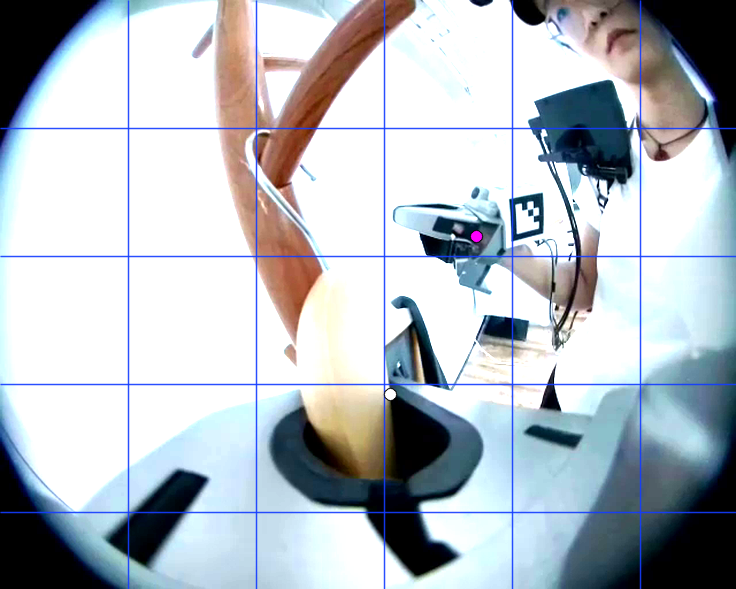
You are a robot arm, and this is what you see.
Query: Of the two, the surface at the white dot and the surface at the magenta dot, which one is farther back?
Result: The surface at the magenta dot lies farther out.
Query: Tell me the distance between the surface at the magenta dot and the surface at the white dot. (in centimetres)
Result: Around 33.6 cm, point to point.
